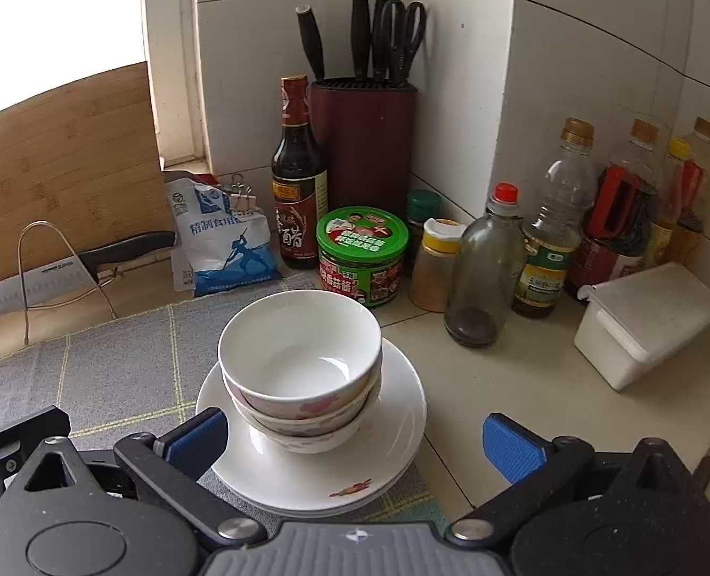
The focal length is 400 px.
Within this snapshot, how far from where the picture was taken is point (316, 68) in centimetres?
42.4

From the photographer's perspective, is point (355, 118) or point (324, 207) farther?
point (324, 207)

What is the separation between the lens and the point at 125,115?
39.0 centimetres

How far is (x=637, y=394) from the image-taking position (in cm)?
34.8

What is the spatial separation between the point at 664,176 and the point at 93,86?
2.388 feet

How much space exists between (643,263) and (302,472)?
0.483 meters

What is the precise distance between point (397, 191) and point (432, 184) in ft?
0.166

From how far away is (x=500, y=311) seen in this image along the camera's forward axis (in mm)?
376

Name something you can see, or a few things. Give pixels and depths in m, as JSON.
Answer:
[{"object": "vinegar bottle", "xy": [299, 170], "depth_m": 0.439}, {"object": "green-lidded jar", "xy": [362, 256], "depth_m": 0.407}, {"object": "bare counter", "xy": [520, 383], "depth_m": 0.366}, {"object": "knife block", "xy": [365, 144], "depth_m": 0.454}]

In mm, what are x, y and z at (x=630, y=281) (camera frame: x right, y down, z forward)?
(329, -16, 390)

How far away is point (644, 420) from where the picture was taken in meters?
0.320

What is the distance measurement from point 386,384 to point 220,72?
1.384ft

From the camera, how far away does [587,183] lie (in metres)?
0.355

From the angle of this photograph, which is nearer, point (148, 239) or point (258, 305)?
point (258, 305)

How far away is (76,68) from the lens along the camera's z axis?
45.4 centimetres

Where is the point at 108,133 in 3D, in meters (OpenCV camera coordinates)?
(-0.296, -0.194, 0.386)

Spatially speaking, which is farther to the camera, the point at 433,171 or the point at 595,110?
the point at 433,171

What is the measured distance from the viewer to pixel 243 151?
50.6 cm
